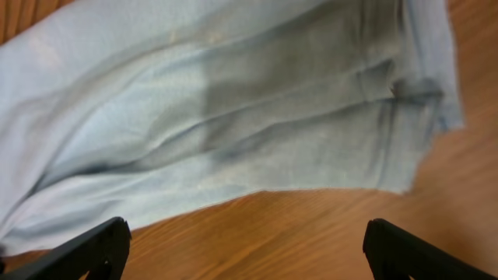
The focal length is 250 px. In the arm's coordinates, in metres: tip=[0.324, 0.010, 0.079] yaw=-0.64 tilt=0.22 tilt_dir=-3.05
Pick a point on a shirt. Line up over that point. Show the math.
Shirt: pixel (233, 117)
Going straight down, the gripper lands at: (269, 120)
Error right in the picture: about -0.025 m
Error up in the picture: about 0.000 m
Picture right, in the arm's axes = (cos(yaw), sin(yaw)) = (cos(-0.64), sin(-0.64)) = (0.802, -0.597)
Picture up, in the arm's axes = (-sin(yaw), cos(yaw)) = (0.597, 0.802)
Move = error right * picture right + error up * picture up = -0.025 * (0.802, -0.597) + 0.000 * (0.597, 0.802) = (-0.020, 0.015) m
Goal = tip + move = (0.324, 0.010) + (-0.020, 0.015) = (0.304, 0.025) m
Distance to move = sqrt((-0.020)^2 + 0.015^2) = 0.025 m
Lined up before the move (within 0.02 m)? 0.025 >= 0.02, so no
